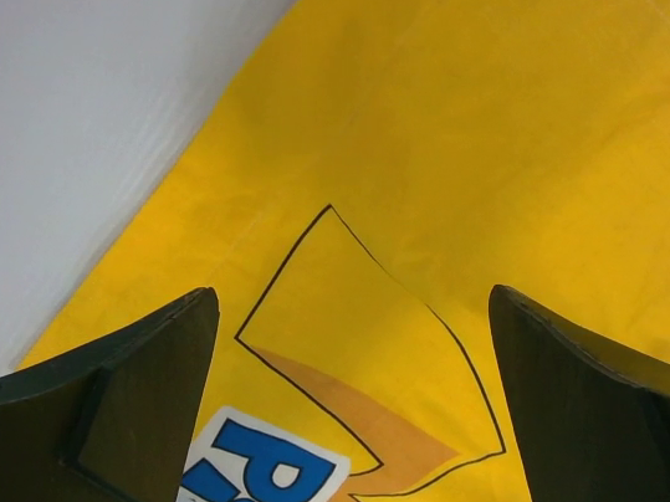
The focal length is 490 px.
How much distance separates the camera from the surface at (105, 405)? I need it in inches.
3.3 inches.

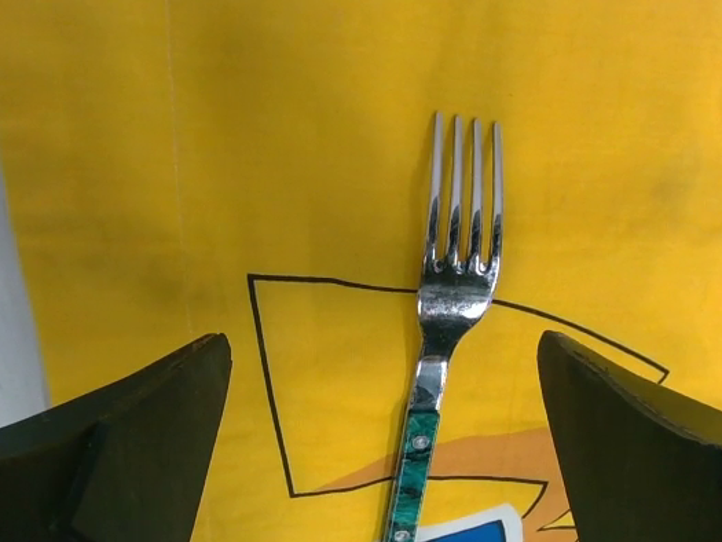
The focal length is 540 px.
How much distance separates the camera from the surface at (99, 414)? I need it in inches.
3.6 inches.

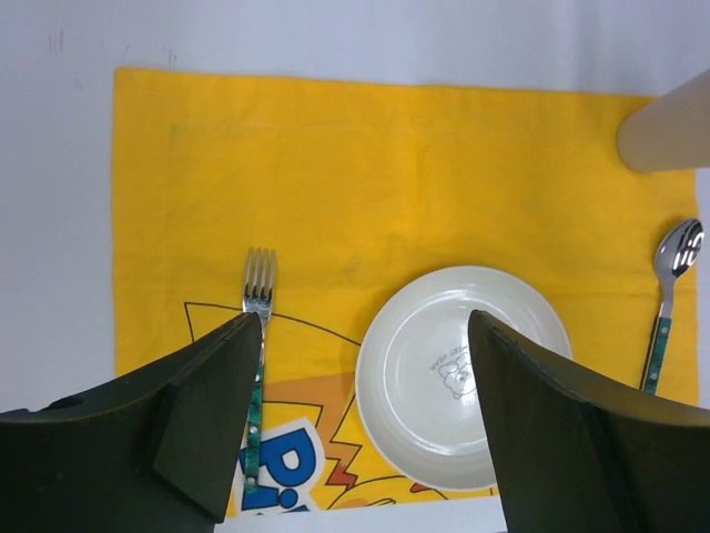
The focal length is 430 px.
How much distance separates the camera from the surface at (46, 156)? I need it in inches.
14.1 inches.

